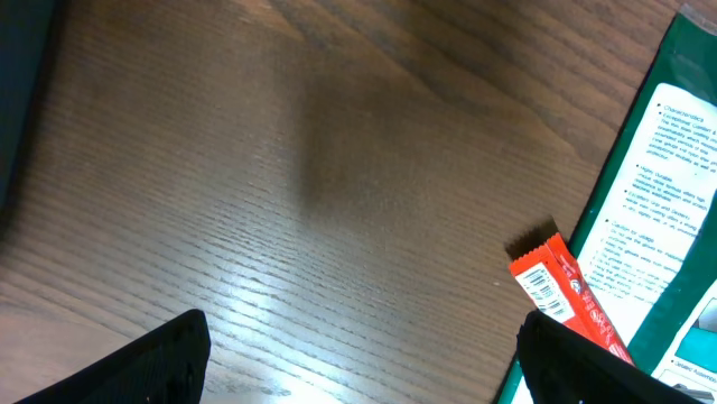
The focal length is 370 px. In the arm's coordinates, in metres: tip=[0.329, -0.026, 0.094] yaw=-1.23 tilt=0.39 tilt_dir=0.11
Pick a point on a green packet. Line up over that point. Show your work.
Green packet: at (643, 242)
Where the gripper would land: (342, 250)
Error right in the picture ≈ 0.161 m
Error up in the picture ≈ 0.005 m
Picture right, in the arm's axes = (cos(yaw), sin(yaw)) = (cos(-1.23), sin(-1.23)) = (0.334, -0.942)
Picture up, in the arm's axes = (-sin(yaw), cos(yaw)) = (0.942, 0.334)
Move = error right × picture right + error up × picture up = 0.161 × (0.334, -0.942) + 0.005 × (0.942, 0.334) = (0.058, -0.150) m
Target = tip + move = (0.329, -0.026) + (0.058, -0.150) = (0.387, -0.176) m
Distance to move = √(0.058² + (-0.150)²) = 0.161 m
Lined up already (within 0.02 m)? 0.161 ≥ 0.02, so no
